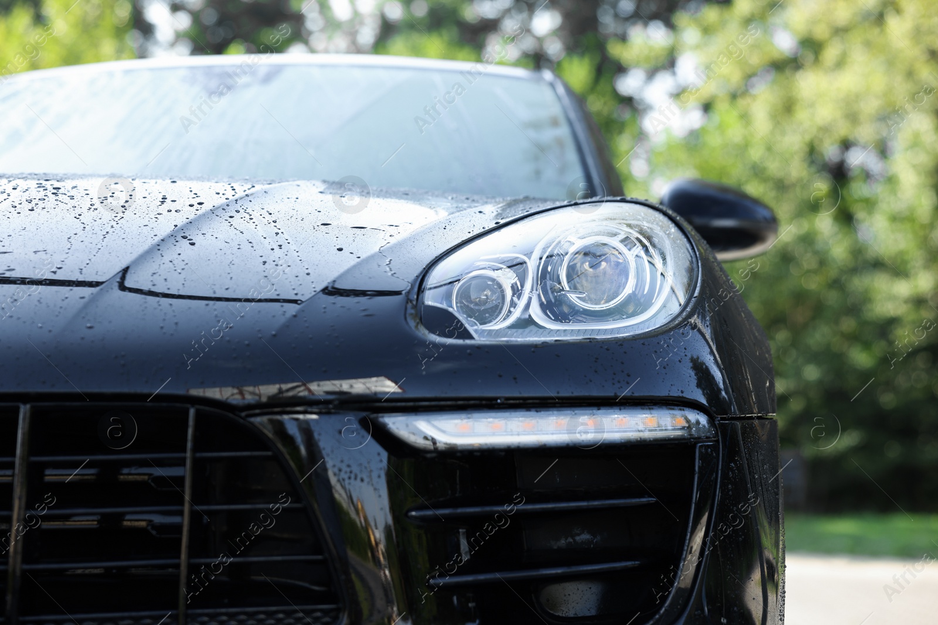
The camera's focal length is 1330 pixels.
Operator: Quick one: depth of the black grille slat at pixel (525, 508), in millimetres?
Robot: ~1849 millimetres
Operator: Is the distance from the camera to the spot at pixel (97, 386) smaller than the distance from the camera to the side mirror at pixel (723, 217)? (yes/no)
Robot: yes
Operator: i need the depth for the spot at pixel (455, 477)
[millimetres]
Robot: ~1836 millimetres
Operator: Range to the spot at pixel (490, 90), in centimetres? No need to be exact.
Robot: ~322 centimetres
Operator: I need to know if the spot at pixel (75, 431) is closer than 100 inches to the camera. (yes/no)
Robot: yes
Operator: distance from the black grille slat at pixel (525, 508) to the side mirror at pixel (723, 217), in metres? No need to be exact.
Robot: ~1.15 metres
